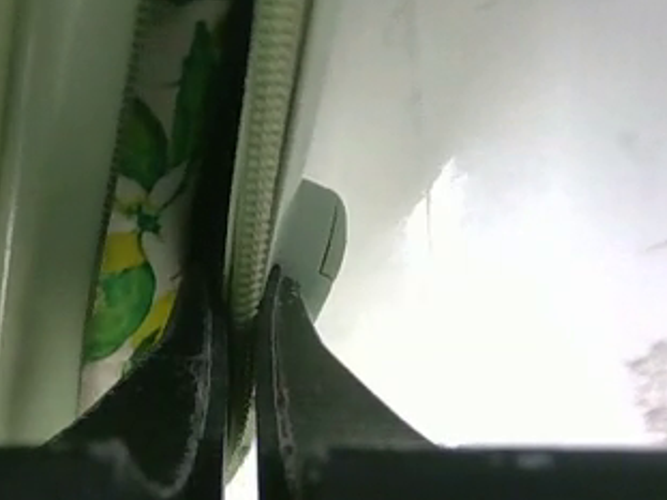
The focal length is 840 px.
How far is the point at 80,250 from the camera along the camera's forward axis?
0.406 feet

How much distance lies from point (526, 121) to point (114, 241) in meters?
0.12

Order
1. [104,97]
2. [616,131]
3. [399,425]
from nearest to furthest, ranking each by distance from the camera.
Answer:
1. [399,425]
2. [104,97]
3. [616,131]

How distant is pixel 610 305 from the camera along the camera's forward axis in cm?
22.2

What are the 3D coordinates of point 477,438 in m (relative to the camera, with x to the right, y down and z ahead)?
(0.042, 0.055, 0.259)

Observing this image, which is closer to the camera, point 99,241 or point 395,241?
point 99,241

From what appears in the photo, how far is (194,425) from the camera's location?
0.08 meters

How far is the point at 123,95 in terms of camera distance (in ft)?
0.39

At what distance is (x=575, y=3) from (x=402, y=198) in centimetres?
6.8

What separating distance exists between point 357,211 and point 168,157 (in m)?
0.12

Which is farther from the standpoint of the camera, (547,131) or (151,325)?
(547,131)

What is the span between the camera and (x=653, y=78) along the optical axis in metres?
0.19

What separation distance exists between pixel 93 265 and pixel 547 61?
4.79 inches

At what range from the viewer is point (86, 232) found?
0.402 feet

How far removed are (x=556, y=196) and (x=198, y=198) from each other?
0.369ft

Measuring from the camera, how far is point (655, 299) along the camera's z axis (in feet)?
0.71

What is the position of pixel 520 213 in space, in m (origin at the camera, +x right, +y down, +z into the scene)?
(0.047, -0.010, 0.219)

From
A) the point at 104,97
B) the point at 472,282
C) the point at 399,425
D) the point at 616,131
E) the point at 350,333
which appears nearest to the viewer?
the point at 399,425

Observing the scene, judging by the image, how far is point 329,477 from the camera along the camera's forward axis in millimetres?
36

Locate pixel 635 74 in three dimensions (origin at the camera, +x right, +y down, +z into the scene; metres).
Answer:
(0.068, -0.040, 0.192)

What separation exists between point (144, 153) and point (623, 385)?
15.8 centimetres

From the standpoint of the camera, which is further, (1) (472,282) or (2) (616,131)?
(1) (472,282)

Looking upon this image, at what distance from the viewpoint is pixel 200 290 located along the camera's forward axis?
0.13m
